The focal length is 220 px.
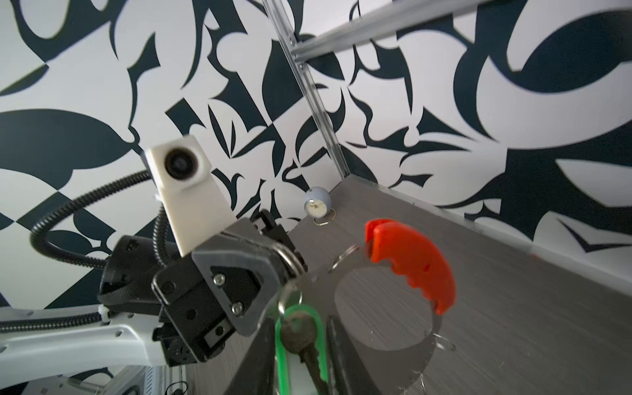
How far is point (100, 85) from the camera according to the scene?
0.464 meters

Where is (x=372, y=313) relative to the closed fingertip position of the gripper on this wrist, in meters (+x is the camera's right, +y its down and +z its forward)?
(0.145, 0.168, 0.361)

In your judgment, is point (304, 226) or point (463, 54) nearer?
point (463, 54)

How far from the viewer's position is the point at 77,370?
9.01 inches

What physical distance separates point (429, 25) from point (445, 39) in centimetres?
3.2

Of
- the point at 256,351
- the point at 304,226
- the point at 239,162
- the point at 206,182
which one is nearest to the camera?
the point at 256,351

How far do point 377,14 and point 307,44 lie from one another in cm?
22.2

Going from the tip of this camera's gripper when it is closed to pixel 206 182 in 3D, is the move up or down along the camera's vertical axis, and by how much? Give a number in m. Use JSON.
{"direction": "up", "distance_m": 0.063}

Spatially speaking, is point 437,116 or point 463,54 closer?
point 463,54

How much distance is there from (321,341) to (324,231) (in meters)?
0.587

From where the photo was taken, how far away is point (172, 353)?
0.775 feet

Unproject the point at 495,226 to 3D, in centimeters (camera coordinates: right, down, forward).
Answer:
(40.9, 5.2, 46.6)

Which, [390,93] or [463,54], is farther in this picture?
[390,93]

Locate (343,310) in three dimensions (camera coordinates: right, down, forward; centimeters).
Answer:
(9.2, 22.8, 48.5)

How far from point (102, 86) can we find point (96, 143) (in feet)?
0.378

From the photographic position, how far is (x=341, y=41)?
1.469 feet

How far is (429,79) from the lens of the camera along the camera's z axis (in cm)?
39.1

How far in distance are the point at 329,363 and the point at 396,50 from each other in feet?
1.567

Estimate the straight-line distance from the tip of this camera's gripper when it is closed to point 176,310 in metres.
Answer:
0.095

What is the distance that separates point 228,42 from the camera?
555 millimetres

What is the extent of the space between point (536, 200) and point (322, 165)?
561 millimetres

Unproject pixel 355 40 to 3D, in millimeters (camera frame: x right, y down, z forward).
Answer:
(101, -284, 419)

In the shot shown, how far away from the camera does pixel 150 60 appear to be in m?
0.492

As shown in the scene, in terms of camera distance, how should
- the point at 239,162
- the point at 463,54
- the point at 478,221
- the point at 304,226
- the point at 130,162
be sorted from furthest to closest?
the point at 304,226 → the point at 239,162 → the point at 130,162 → the point at 478,221 → the point at 463,54

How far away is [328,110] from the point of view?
70.4 cm

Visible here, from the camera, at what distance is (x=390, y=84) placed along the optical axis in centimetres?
45.9

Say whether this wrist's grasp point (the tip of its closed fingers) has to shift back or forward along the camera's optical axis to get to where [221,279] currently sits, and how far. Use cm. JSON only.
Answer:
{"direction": "forward", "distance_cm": 4.5}
